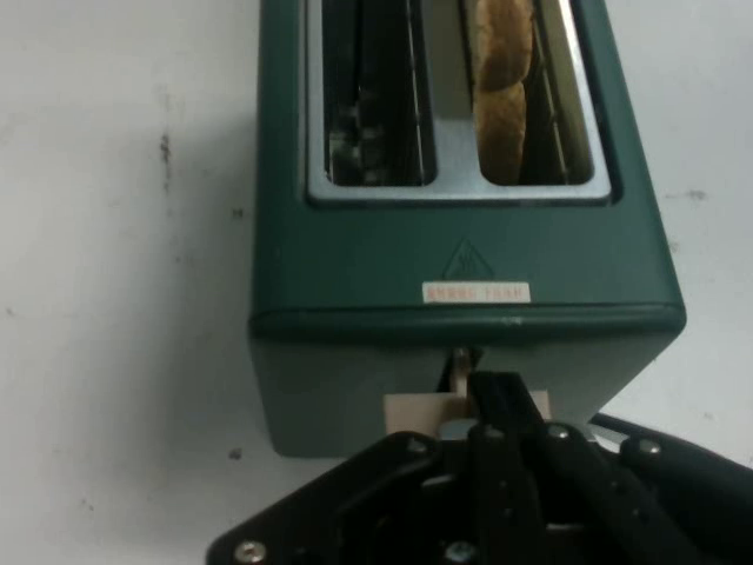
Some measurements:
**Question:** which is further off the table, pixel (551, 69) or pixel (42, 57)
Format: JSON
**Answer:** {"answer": "pixel (551, 69)"}

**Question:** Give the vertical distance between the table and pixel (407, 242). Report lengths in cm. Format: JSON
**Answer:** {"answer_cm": 15.9}

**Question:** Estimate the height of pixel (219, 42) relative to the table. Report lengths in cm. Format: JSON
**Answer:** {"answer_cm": 0.0}

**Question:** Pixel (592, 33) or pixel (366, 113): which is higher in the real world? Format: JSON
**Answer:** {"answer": "pixel (592, 33)"}

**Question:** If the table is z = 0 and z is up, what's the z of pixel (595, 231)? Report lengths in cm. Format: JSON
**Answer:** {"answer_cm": 15.9}

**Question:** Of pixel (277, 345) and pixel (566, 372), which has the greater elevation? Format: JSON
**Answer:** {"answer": "pixel (277, 345)"}

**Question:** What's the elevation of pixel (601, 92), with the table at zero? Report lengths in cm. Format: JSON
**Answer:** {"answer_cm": 16.0}

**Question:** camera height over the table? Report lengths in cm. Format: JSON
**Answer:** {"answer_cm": 33.4}

